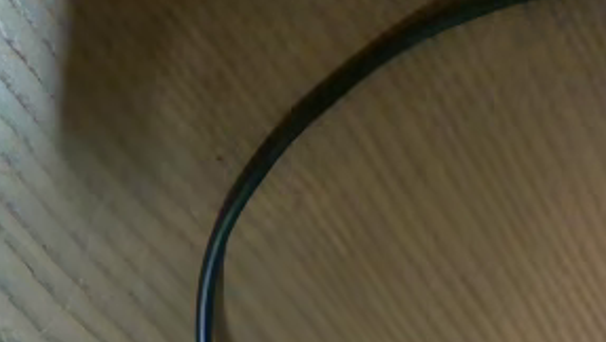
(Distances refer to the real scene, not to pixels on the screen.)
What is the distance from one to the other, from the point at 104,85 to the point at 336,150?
0.060 metres

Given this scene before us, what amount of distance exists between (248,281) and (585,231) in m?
0.094

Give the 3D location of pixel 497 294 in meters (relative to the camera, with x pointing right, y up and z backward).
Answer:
(0.054, -0.036, -0.207)

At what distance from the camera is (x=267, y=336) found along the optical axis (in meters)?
0.194

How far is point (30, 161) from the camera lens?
6.23 inches

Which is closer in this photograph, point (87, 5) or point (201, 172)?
point (87, 5)

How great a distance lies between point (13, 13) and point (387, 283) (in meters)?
0.120

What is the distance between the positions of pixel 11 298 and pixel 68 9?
0.077 meters

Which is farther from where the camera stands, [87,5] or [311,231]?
[311,231]

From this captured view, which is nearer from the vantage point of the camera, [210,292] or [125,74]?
[125,74]

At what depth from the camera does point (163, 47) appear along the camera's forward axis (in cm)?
15.7

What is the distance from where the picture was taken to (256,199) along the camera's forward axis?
177 millimetres

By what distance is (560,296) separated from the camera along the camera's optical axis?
21.3cm

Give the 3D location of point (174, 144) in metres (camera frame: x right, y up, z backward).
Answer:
(-0.032, 0.007, -0.166)

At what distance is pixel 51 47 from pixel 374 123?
80 mm

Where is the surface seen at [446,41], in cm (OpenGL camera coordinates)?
(3.2, 3.0, -17.5)

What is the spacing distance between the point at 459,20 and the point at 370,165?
3.9 centimetres

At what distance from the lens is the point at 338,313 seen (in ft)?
0.645

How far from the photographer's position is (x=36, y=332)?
0.574ft

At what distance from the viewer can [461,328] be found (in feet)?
0.685

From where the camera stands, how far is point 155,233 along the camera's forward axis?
173 millimetres
